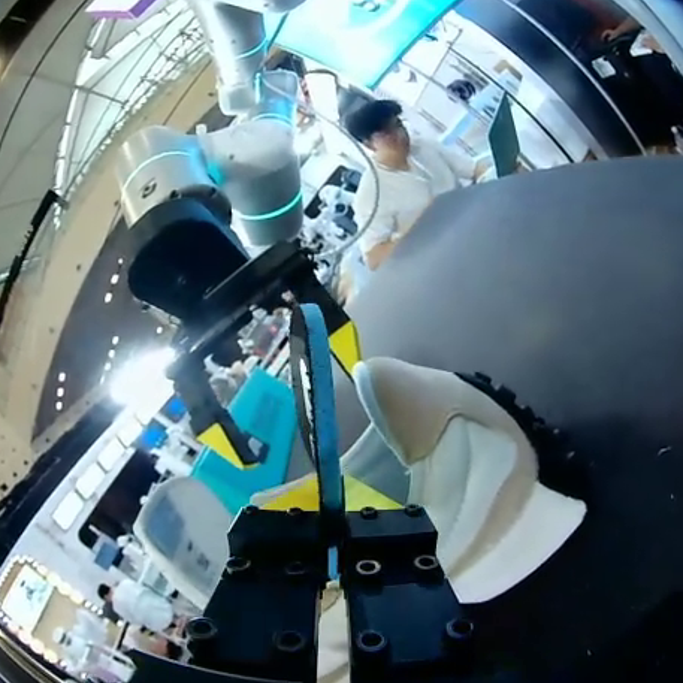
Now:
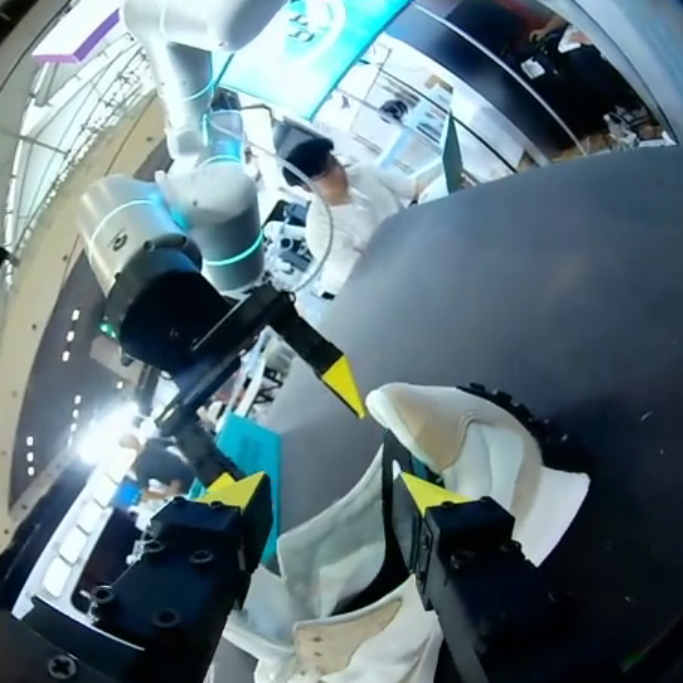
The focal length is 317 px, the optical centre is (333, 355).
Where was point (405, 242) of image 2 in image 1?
[454, 221]
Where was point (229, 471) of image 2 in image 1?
[220, 423]
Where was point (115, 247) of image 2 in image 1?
[144, 194]
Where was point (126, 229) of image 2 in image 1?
[156, 178]
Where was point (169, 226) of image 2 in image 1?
[201, 177]
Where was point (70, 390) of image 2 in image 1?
[109, 331]
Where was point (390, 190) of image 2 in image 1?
[450, 168]
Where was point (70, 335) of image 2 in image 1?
[115, 278]
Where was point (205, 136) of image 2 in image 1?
[257, 94]
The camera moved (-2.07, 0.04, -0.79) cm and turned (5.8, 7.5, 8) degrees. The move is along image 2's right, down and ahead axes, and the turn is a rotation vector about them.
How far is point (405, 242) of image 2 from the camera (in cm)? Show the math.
In image 1: (454, 221)
Lens distortion: too large to triangulate
Depth: about 61.5 cm
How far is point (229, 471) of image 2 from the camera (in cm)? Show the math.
In image 1: (220, 423)
Lens distortion: too large to triangulate
Depth: about 18.8 cm
